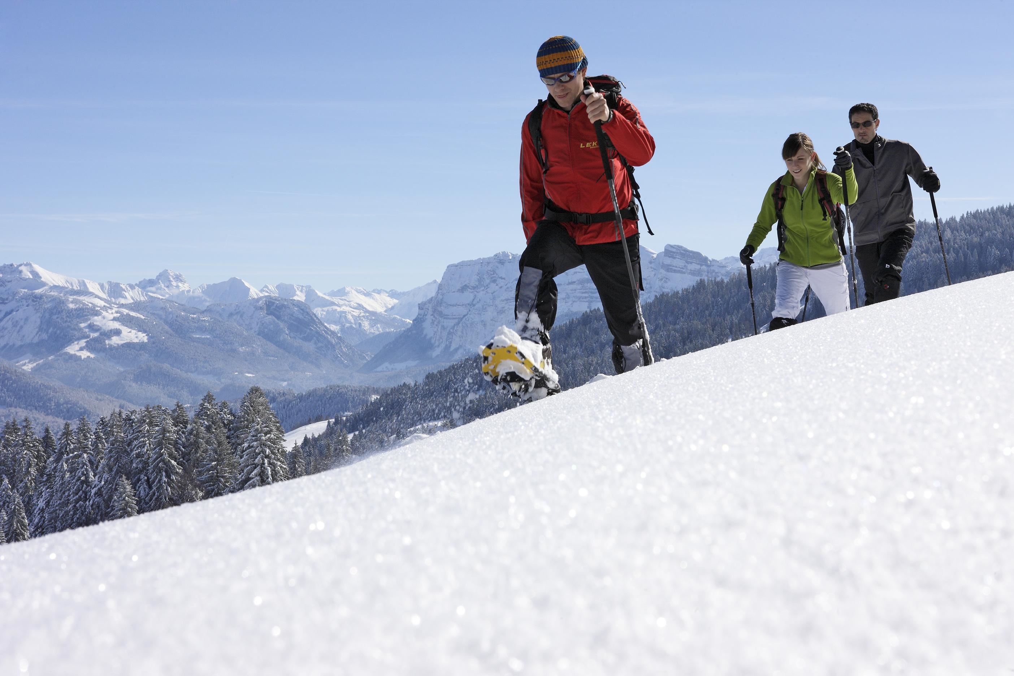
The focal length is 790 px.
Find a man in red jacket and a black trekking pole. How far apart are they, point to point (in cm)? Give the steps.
Man in red jacket: at (578, 203), depth ~ 417.0 cm
Black trekking pole: at (620, 232), depth ~ 418.8 cm
Difference across the image ~ 27.1 cm
Depth difference = 418.8 - 417.0 = 1.8 cm
Distance = sqrt(difference across the image**2 + depth difference**2) = sqrt(27.1**2 + 1.8**2) = 27.2 cm
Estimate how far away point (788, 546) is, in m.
1.593
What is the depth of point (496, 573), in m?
1.581
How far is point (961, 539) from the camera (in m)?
1.595
